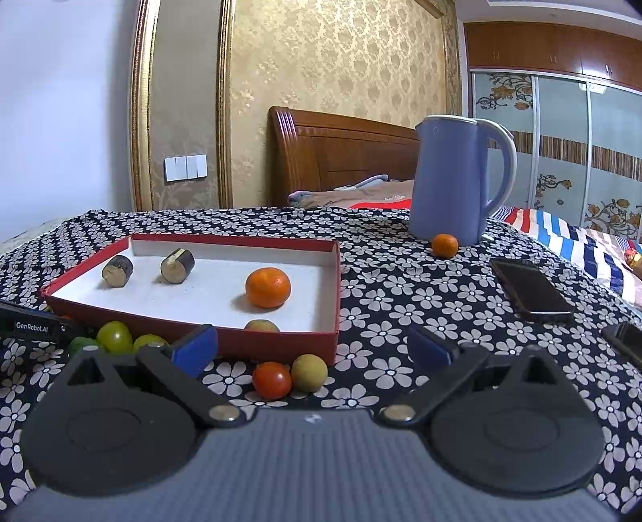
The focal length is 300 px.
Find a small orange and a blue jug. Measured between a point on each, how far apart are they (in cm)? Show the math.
Small orange: at (268, 288), depth ≈ 28.3 cm
Blue jug: at (451, 202), depth ≈ 48.3 cm
Offset in the image plane ≈ 31.3 cm
Depth offset = 48.3 - 28.3 = 20.0 cm
Total distance = √(offset in the image plane² + depth offset²) = √(31.3² + 20.0²) = 37.1 cm
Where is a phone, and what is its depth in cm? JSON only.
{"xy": [529, 288], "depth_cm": 30.4}
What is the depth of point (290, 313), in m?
0.29
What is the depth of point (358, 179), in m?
1.62
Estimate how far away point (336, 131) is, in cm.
150.8
